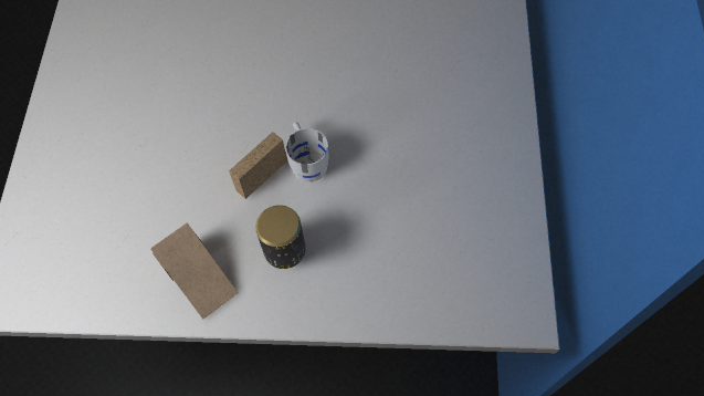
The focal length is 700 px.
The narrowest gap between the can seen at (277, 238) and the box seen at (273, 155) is 9 cm.
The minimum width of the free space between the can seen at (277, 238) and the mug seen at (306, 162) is 10 cm.
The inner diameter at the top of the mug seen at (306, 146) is 7 cm.
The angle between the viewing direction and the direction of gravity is 26 degrees.
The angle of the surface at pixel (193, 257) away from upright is 56 degrees.
